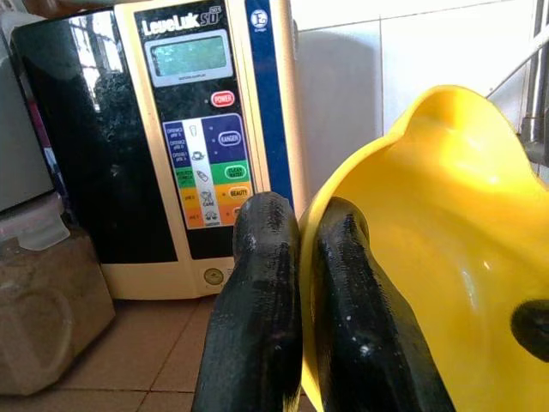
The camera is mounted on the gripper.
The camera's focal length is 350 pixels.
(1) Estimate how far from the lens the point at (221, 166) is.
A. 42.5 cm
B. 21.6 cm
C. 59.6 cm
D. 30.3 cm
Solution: D.
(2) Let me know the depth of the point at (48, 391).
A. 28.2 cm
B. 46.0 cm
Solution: A.
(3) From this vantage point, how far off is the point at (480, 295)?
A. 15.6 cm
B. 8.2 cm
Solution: A.
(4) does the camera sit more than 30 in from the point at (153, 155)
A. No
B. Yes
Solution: A.
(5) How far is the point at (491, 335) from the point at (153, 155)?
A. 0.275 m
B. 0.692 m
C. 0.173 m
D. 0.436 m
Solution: A.
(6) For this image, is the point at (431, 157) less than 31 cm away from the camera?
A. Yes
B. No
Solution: A.
